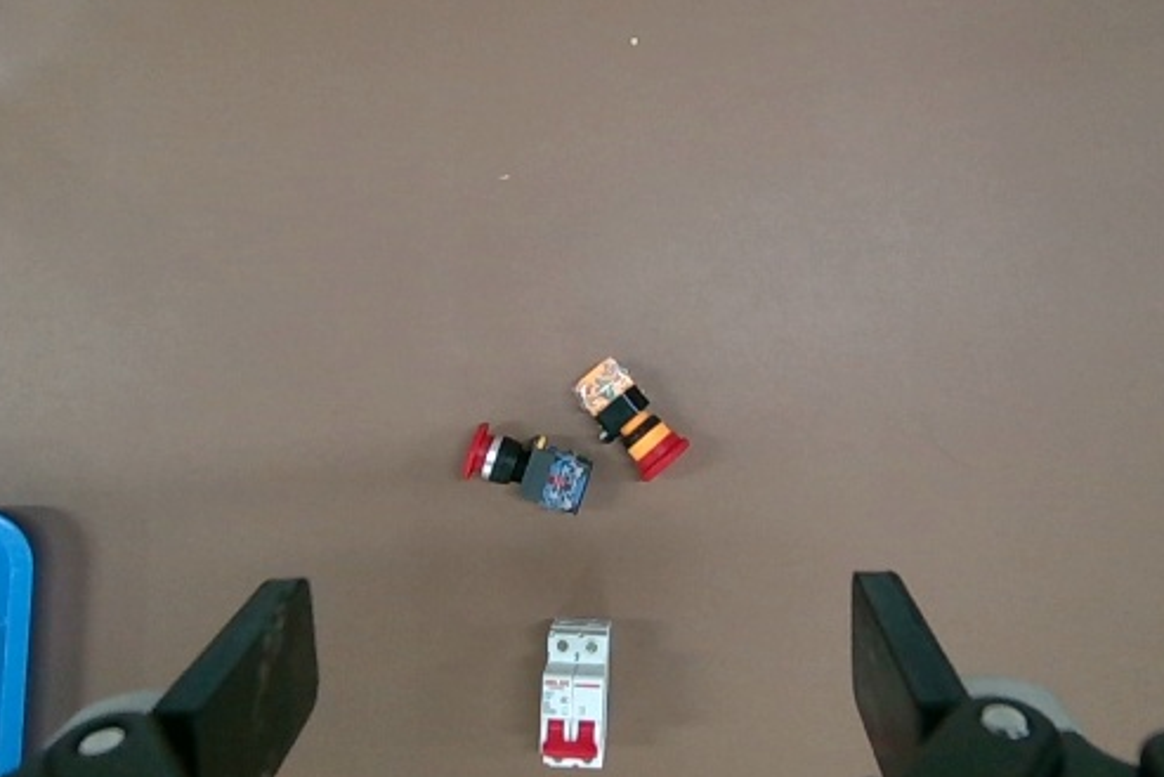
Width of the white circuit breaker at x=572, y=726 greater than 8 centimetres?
No
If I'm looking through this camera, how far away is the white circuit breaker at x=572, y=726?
Roughly 517 millimetres
